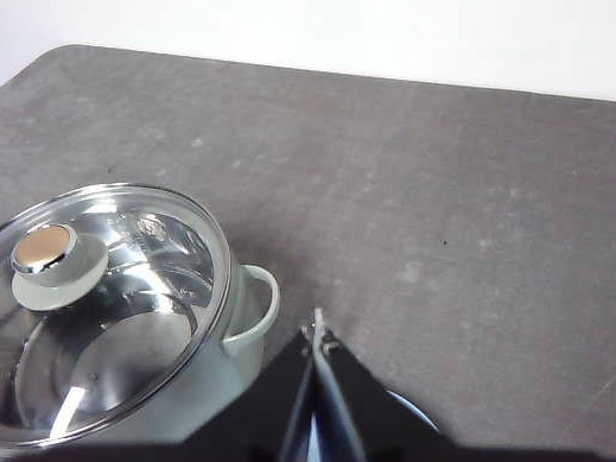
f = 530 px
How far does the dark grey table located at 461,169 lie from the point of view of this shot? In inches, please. It's roughly 25.2 inches from the lens.
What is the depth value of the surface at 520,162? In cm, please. The camera is 63.3 centimetres from the surface at 520,162.
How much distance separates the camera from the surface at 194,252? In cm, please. 48.2 centimetres or so.
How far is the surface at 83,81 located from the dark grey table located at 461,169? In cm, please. About 63.8 centimetres.
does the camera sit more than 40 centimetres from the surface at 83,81 Yes
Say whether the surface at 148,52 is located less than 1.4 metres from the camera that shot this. Yes
